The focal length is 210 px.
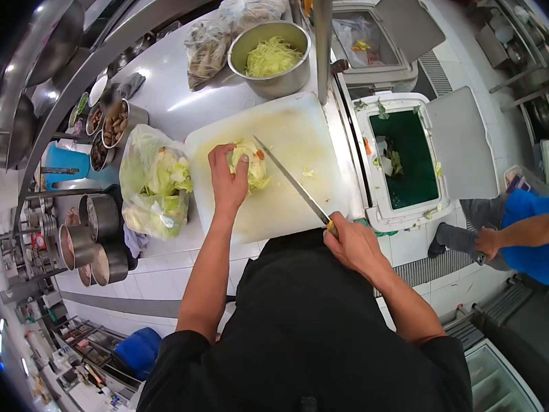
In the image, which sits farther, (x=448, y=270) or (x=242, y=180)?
(x=448, y=270)

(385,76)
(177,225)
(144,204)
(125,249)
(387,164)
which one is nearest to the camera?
(144,204)

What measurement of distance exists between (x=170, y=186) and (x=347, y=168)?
48.9cm

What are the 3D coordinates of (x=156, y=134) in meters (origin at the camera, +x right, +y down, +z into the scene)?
(-0.335, -0.201, 0.503)

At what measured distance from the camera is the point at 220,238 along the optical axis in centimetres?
41.0

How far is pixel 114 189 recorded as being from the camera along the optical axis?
67.4 centimetres

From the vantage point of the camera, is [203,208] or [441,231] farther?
[441,231]

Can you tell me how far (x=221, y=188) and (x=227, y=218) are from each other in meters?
0.06

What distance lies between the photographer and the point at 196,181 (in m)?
0.57

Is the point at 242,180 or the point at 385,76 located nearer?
the point at 242,180

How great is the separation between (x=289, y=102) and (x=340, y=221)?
0.33m

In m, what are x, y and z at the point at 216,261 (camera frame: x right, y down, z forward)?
(-0.114, 0.107, 0.393)

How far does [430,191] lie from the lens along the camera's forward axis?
70.2 centimetres

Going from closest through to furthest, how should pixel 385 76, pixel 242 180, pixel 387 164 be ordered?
pixel 242 180
pixel 385 76
pixel 387 164

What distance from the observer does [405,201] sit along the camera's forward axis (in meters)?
0.79

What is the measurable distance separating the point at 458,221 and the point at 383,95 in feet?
4.14

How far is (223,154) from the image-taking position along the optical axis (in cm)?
42.1

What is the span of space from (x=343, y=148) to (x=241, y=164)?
266 millimetres

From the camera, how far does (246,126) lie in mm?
514

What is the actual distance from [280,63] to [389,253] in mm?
1336

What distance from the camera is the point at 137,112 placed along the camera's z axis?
55.2 cm

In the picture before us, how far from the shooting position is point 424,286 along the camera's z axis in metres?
1.22

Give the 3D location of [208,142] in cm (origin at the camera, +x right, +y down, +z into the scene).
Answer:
(-18.4, -17.3, 54.4)
